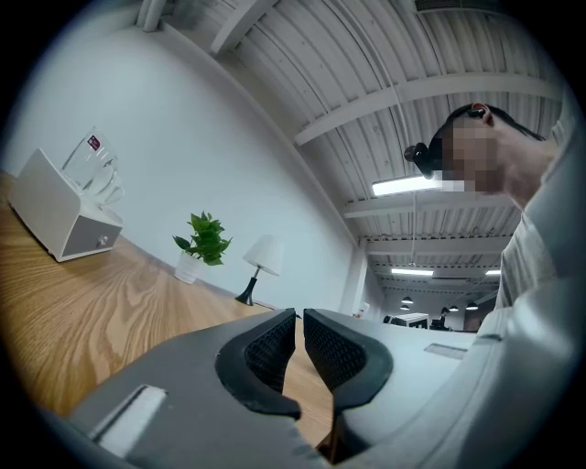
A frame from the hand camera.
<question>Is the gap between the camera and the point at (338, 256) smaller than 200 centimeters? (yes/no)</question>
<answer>No.</answer>
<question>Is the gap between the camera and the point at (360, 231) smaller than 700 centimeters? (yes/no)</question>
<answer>Yes.</answer>
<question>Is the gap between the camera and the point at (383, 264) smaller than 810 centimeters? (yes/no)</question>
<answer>Yes.</answer>
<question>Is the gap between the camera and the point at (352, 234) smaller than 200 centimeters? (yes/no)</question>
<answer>No.</answer>
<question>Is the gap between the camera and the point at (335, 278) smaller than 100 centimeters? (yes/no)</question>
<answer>No.</answer>
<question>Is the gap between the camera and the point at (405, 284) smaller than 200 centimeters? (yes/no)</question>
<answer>No.</answer>
